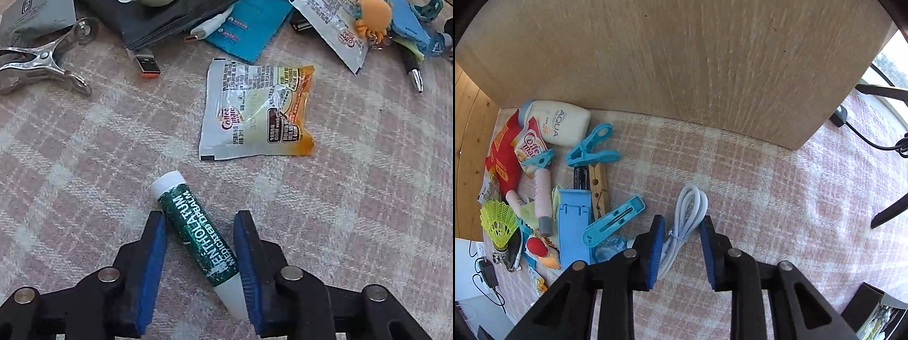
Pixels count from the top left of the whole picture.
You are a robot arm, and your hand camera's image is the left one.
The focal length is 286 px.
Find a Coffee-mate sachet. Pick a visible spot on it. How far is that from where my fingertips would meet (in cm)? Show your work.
Where the fingertips would meet: pixel (200, 218), depth ≈ 13.1 cm
Coffee-mate sachet: pixel (257, 111), depth ≈ 13.4 cm
Ahead = object depth - fingertip depth = 13.4 - 13.1 = 0.3 cm
Right of the fingertips ≈ 2.7 cm
Down from the fingertips ≈ -5.0 cm
Distance = √(ahead² + right² + down²) = √(0.3² + 2.7² + (-5.0)²) = 5.7 cm
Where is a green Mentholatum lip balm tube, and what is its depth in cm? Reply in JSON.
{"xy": [201, 239], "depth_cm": 11.4}
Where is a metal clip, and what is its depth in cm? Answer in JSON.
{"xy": [29, 65], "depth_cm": 14.0}
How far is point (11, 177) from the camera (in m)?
0.133
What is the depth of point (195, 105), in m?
0.149
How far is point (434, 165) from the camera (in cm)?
13.7
